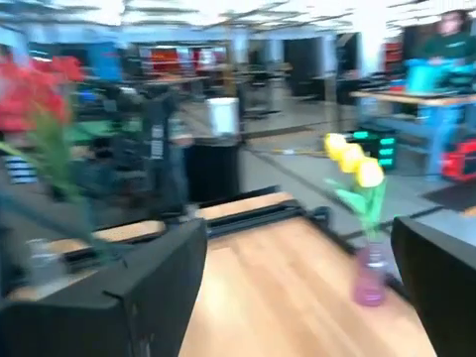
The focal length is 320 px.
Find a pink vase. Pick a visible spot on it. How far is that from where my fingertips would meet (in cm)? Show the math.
Where the fingertips would meet: pixel (303, 231), depth ≈ 10.9 cm
Pink vase: pixel (370, 288), depth ≈ 60.8 cm
Forward = object depth - fingertip depth = 60.8 - 10.9 = 49.9 cm
Right of the fingertips ≈ 17.5 cm
Down from the fingertips ≈ 19.4 cm
Straight-line distance = √(forward² + right² + down²) = √(49.9² + 17.5² + 19.4²) = 56.3 cm
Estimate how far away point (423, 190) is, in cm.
295.0
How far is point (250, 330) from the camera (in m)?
0.57
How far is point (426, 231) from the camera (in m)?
0.09
